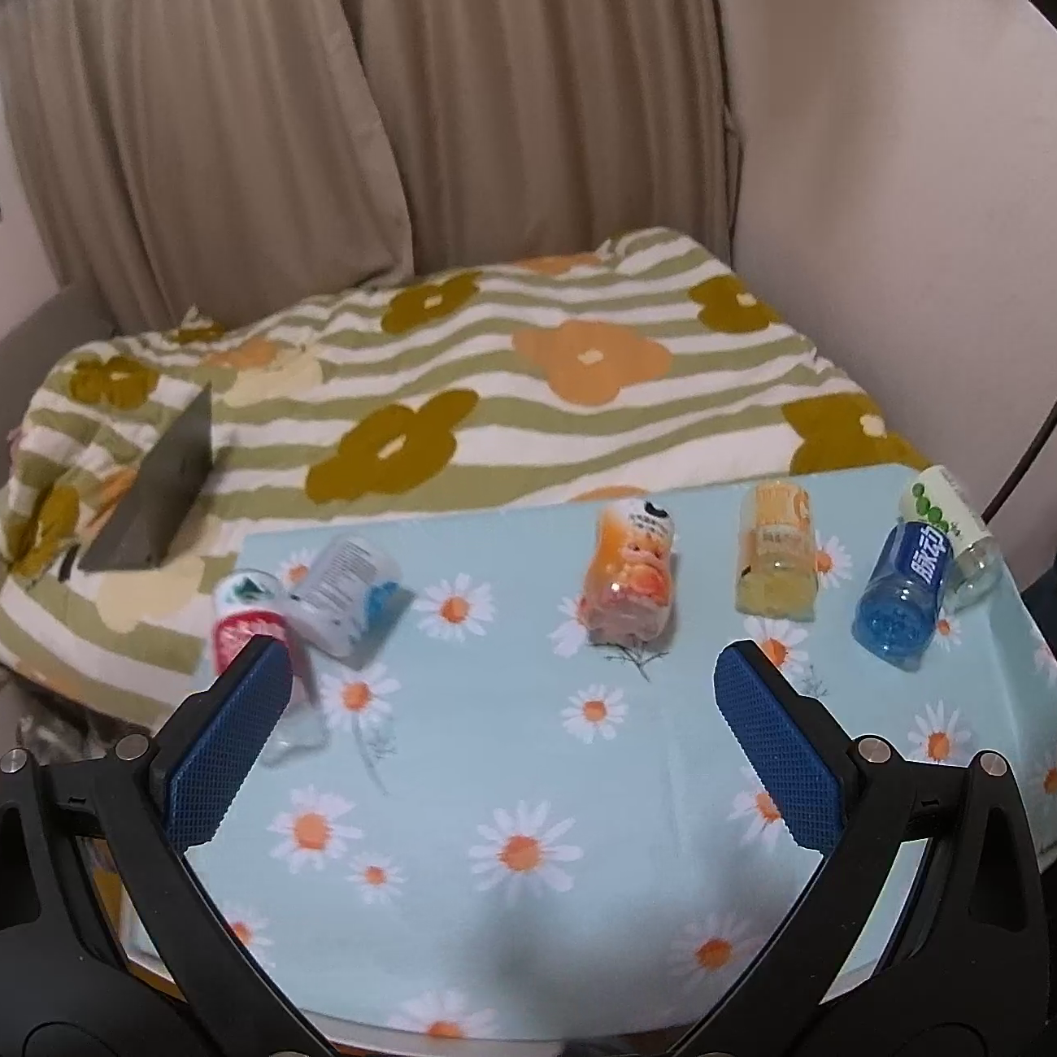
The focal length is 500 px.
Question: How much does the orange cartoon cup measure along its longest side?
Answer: 9.5 centimetres

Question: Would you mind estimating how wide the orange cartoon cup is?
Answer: 5.3 centimetres

